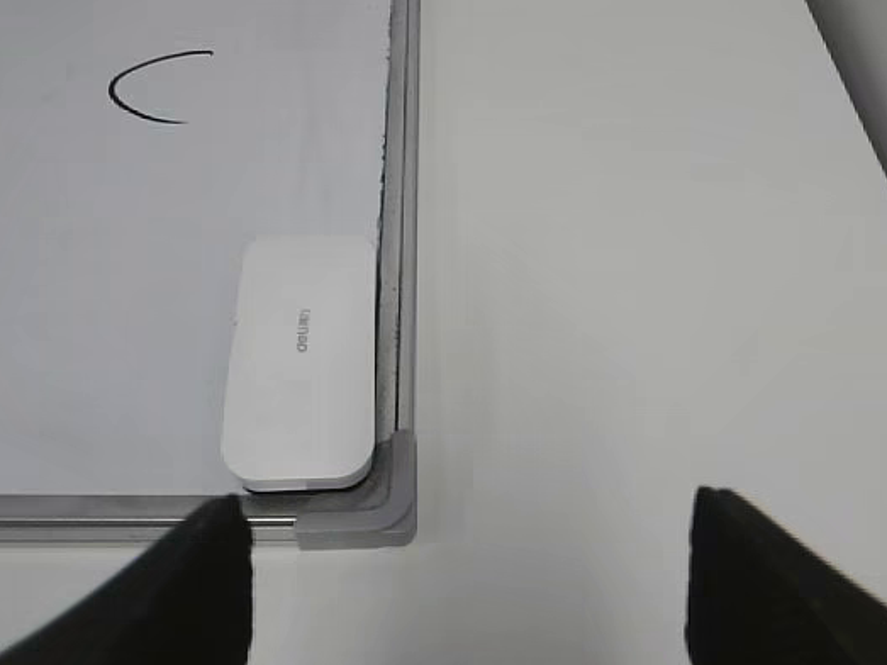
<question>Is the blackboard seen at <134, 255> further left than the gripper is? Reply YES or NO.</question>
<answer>YES.</answer>
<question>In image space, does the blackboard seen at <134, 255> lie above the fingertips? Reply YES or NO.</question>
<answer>YES.</answer>
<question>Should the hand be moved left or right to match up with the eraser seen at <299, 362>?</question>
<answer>The answer is left.</answer>
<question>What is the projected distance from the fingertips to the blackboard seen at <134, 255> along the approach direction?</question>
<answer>30.8 centimeters forward.</answer>
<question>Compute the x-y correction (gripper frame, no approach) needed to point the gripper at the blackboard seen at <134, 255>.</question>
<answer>You'd move 16.0 centimeters left and 4.4 centimeters down.</answer>
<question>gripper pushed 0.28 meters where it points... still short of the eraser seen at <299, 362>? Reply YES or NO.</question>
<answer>NO.</answer>
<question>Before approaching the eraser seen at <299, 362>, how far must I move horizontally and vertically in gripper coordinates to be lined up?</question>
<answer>Shift 6.7 centimeters left and 6.6 centimeters down.</answer>
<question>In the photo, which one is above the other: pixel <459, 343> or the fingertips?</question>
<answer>In the photo, pixel <459, 343> is above the fingertips.</answer>
